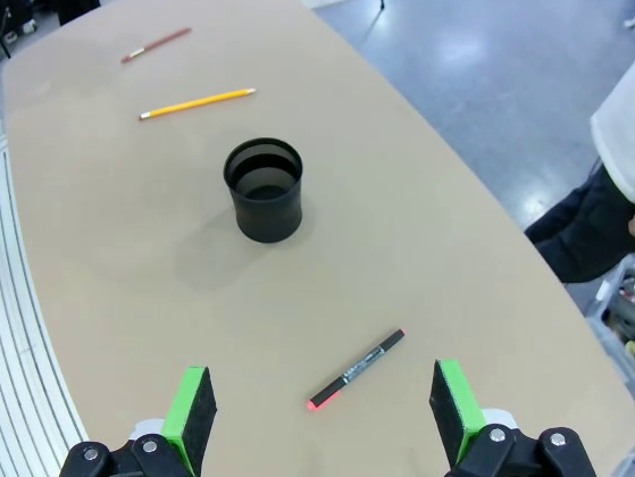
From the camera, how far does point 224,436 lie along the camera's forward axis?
394 millimetres

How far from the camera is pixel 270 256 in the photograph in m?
0.486

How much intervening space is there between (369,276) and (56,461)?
1.782 ft

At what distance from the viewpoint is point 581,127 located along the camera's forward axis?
1.948 m

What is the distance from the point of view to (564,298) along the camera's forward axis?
1.559 feet

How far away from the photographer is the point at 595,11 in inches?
105.62

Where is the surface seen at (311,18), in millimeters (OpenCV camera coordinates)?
(-10, -409, 692)

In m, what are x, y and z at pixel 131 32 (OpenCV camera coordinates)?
(-0.360, -0.405, 0.676)

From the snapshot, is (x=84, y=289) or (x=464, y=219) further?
(x=464, y=219)

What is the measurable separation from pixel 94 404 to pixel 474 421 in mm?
444

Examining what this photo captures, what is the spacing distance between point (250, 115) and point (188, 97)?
11.2 centimetres

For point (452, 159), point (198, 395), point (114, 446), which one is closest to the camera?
point (198, 395)

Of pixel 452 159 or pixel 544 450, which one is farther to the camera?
pixel 452 159

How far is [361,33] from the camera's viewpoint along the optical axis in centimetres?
215.5

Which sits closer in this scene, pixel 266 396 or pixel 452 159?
pixel 266 396

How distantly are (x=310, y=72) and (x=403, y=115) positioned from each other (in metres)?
0.166

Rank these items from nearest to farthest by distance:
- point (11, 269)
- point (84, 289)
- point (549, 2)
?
point (84, 289)
point (11, 269)
point (549, 2)

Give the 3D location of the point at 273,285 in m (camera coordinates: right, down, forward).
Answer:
(-0.051, 0.054, 0.471)

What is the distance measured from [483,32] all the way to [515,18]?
0.444 m

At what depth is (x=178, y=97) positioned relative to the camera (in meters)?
0.595

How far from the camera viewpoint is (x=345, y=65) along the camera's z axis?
0.637 m

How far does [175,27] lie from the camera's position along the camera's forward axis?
0.678m

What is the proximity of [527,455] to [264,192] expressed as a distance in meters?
0.442
